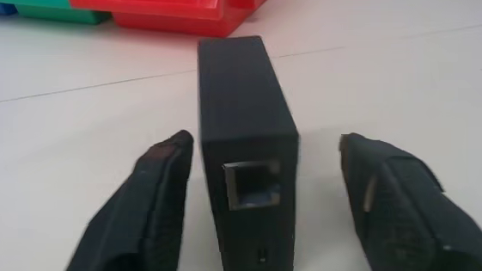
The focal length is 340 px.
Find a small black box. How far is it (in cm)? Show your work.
Pixel: (247, 124)
Edges: (203, 165), (298, 155)
Size in pixels = √((298 - 203)² + (165 - 155)²) = 96 px
True size ≈ 2.1 cm
Depth = focal length × true size / size in pixels = 340 × 2.1 / 96 = 7.4 cm
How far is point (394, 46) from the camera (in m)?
0.196
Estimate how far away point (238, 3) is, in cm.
23.1
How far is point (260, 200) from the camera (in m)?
0.079
